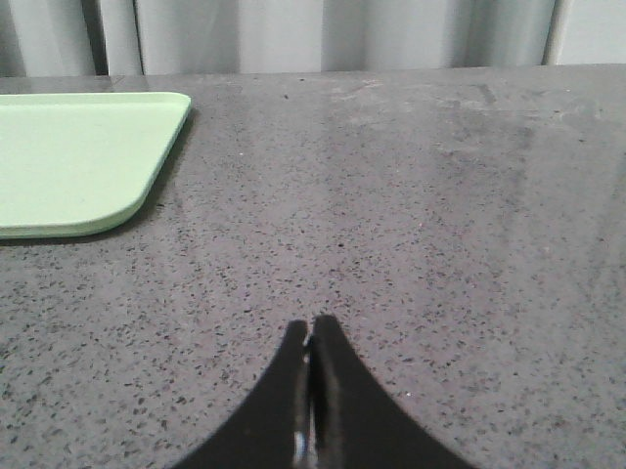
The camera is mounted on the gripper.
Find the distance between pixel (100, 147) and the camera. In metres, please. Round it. 0.40
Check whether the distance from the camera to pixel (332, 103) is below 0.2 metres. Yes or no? No
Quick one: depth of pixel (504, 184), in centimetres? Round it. 34
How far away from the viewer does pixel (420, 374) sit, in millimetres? 192
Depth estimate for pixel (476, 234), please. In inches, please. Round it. 11
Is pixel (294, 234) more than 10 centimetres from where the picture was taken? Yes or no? Yes
